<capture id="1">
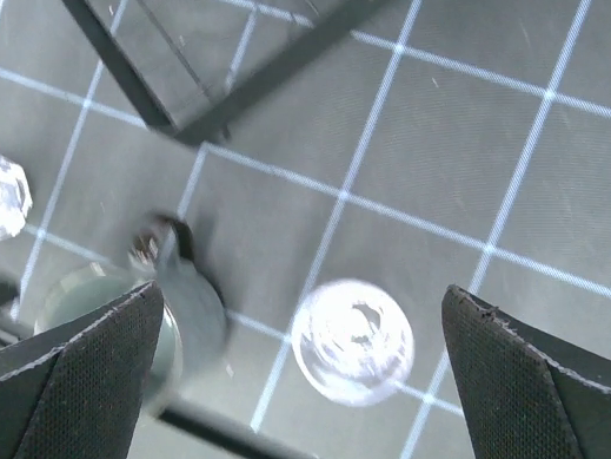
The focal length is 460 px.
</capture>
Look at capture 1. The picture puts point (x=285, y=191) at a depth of 329 mm.
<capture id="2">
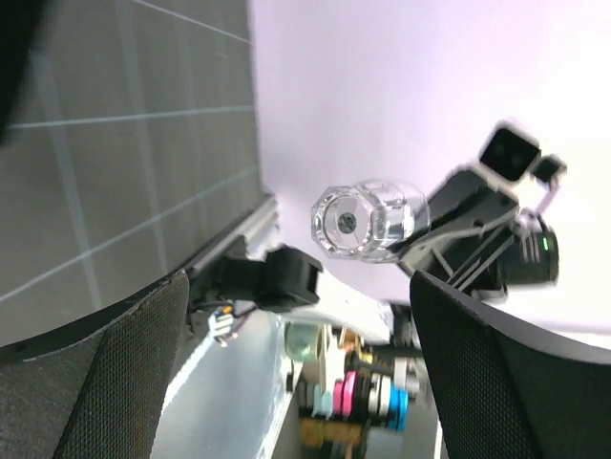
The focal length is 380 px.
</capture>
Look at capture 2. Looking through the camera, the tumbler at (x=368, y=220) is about 216 mm away.
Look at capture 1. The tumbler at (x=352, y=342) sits 313 mm from the camera.
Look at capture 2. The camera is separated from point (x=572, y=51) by 609 mm.
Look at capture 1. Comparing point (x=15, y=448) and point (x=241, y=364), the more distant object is point (x=241, y=364).
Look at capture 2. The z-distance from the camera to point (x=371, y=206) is 220 mm.
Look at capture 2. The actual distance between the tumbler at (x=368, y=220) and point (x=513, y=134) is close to 172 mm.
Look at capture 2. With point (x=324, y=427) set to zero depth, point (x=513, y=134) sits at -4223 mm.
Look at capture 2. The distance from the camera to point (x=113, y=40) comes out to 337 mm.
